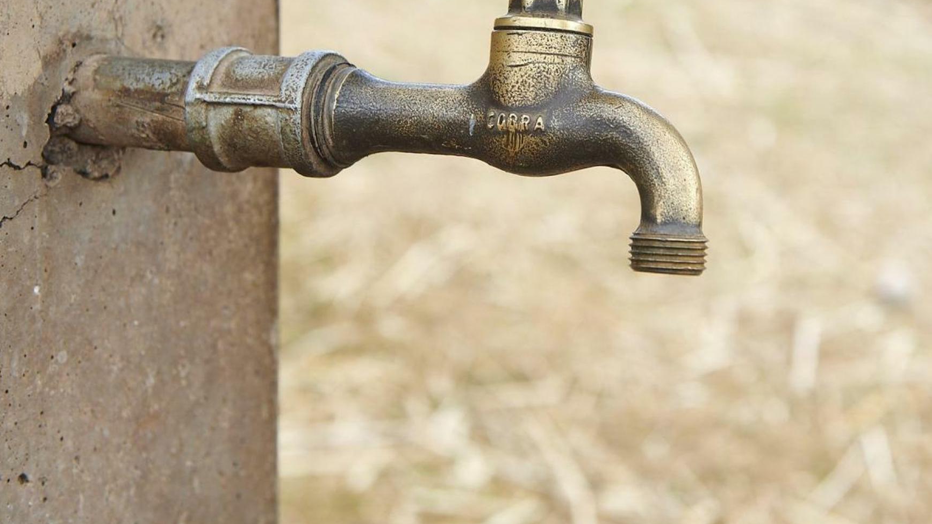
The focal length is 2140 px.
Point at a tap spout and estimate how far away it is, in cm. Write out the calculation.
Location: (536, 135)
Endpoints: (343, 78), (700, 182)
Size in pixels = √((700 - 343)² + (182 - 78)²) = 372 px
Physical size ≈ 12.0 cm
Distance from the camera = focal length · physical size / size in pixels = 2140 · 12.0 / 372 = 69.0 cm
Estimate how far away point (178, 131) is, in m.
0.718
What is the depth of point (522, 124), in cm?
68.8
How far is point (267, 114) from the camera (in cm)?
70.1
